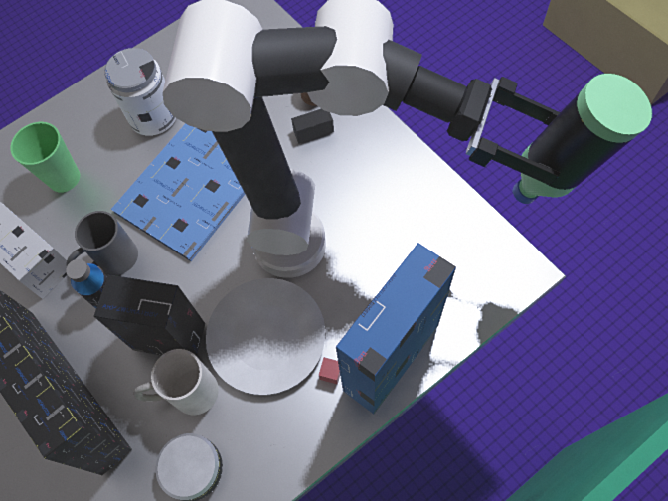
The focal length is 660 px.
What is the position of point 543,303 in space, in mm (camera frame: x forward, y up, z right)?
(1646, -131, 513)

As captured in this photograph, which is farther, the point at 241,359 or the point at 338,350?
the point at 241,359

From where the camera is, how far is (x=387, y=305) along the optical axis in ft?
2.47

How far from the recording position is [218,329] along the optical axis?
3.184 feet

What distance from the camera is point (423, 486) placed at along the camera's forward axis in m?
1.48

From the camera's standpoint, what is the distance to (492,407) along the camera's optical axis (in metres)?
1.55

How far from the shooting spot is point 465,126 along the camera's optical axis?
718 mm

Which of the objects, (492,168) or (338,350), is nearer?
(338,350)

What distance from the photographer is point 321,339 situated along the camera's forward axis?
953 mm

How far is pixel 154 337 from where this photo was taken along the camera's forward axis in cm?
87.6

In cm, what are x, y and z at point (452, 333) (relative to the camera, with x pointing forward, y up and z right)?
(96.4, -12.0, 17.2)

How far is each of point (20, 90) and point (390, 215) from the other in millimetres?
1493

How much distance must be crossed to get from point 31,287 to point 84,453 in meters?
0.30

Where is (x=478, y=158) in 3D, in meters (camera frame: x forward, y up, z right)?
(0.717, 0.099, 0.155)

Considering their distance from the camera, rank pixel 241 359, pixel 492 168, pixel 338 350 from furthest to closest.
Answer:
pixel 492 168, pixel 241 359, pixel 338 350

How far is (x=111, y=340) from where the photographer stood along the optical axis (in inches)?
38.77

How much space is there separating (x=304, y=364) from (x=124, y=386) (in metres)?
0.27

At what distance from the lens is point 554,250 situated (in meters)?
1.70

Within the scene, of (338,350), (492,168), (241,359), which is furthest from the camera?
(492,168)

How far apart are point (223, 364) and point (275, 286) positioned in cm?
13.8

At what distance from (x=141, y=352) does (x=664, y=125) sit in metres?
1.55

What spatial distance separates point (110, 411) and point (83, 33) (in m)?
1.56
